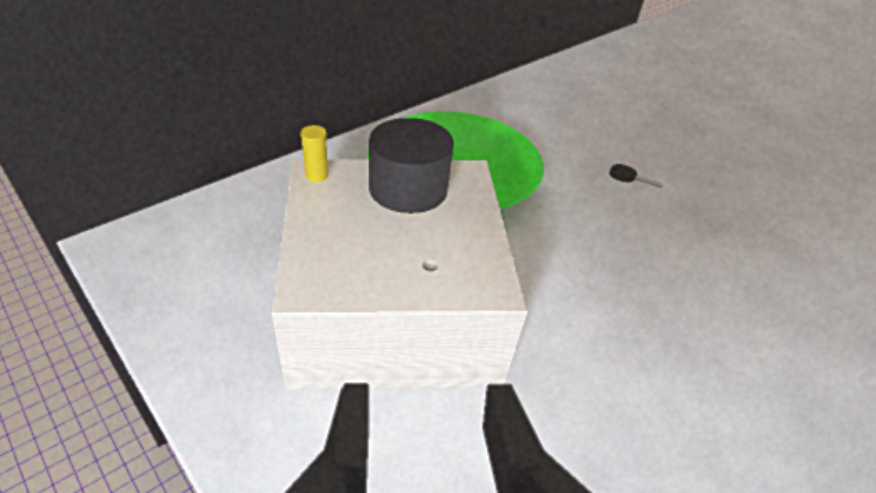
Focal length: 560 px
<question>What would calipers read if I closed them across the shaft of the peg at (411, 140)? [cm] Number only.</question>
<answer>5.3</answer>
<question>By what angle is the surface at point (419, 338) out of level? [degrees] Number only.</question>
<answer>90</answer>
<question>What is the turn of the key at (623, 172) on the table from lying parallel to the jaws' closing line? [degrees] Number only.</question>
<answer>33</answer>
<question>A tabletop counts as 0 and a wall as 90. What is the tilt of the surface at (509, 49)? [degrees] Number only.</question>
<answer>90</answer>
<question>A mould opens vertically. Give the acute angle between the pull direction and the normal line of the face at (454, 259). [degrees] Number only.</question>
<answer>0</answer>
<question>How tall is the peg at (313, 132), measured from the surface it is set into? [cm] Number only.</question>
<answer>3.3</answer>
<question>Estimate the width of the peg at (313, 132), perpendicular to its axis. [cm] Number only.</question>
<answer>1.5</answer>
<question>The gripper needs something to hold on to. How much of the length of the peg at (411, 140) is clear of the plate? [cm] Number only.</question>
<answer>3.7</answer>
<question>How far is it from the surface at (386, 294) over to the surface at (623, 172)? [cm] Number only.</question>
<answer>32.2</answer>
